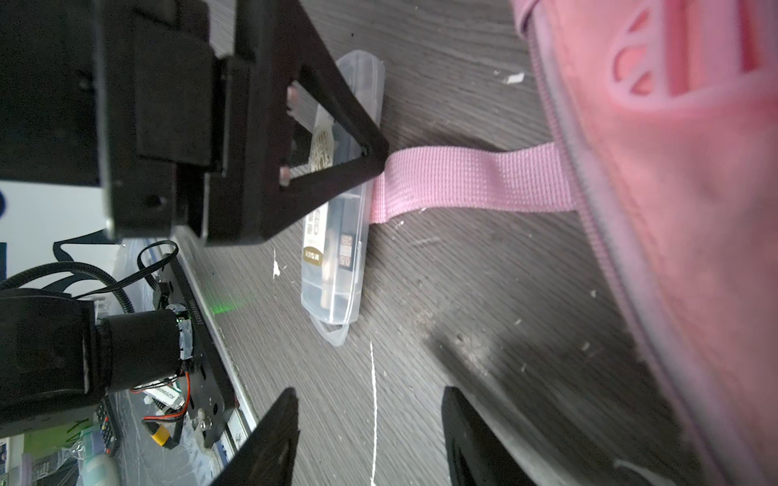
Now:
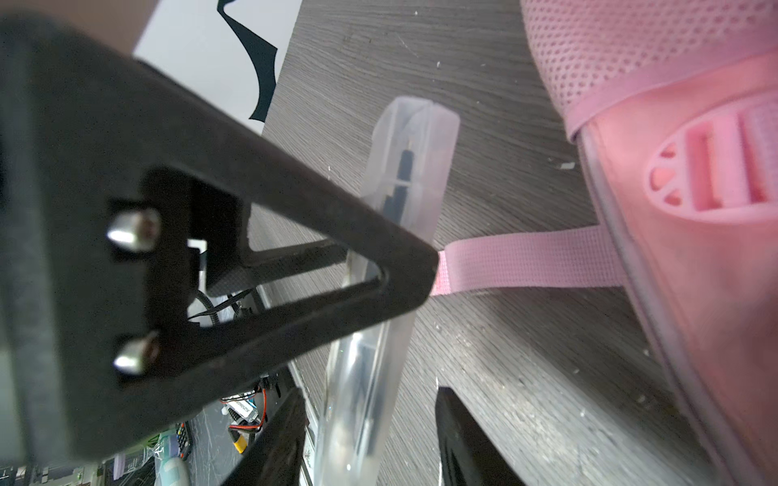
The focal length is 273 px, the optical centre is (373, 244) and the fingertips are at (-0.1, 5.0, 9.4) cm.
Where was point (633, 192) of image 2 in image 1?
[593, 88]
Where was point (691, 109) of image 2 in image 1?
out of view
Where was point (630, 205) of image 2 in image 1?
[588, 105]
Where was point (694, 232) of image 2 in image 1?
[664, 128]
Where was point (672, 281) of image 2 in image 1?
[637, 193]
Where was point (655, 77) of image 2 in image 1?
out of view
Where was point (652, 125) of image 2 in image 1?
out of view
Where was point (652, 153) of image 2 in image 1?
[618, 30]
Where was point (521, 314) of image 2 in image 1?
[460, 262]
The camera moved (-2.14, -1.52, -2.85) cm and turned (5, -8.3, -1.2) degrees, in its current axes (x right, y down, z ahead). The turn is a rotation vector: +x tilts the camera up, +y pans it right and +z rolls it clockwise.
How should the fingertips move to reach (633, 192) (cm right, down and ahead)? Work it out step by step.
Same point in image 1: (593, 88)
Lens distortion: small
With the camera's turn undone = (593, 88) rotated by (-5, 8.3, 1.2) degrees = (657, 104)
Shift in y = 104 - 192 = -88 px
Pixels from centre = 104 - 244 = -140 px
Depth = (focal length · move down - pixels from centre · move ahead) / shift = (273 · (-1.52) - (-140) · (-2.85)) / (-88) = (-414.96 - 399) / (-88) = -813.96 / (-88) = 9.2 cm
Right of the camera = (x - centre x) · depth / focal length = (633 - 373) · 9.2 / 273 = 8.8 cm
Down from the camera = (y - centre y) · depth / focal length = (192 - 244) · 9.2 / 273 = -1.8 cm
From the fingertips = (right, down, depth) - fingertips = (8.8, -1.8, 9.2) - (-0.1, 5.0, 9.4) = (8.9, -6.8, -0.2) cm
Between the fingers? no
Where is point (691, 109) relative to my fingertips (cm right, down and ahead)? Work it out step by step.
Same point in image 1: out of view, so can't triangulate
Depth by eye ≈ 8.5 cm
Right of the camera ≈ 9.9 cm
Down from the camera ≈ -4.0 cm
From the fingertips = (right, down, depth) - fingertips = (9.9, -4.0, 8.5) - (-0.1, 5.0, 9.4) = (10.0, -9.0, -0.9) cm
Between the fingers? no
